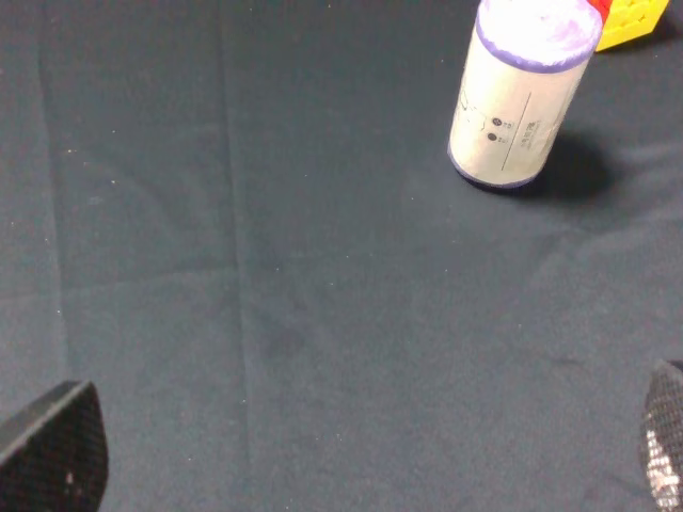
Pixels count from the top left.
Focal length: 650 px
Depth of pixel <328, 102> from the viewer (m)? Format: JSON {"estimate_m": 0.469}
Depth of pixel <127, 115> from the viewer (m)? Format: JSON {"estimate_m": 0.461}
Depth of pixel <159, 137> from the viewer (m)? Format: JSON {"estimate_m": 0.452}
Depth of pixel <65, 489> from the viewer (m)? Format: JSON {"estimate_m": 0.097}
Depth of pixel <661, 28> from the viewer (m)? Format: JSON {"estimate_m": 0.514}
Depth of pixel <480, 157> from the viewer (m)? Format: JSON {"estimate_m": 0.407}
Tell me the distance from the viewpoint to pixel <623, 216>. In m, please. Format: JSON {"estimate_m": 0.422}
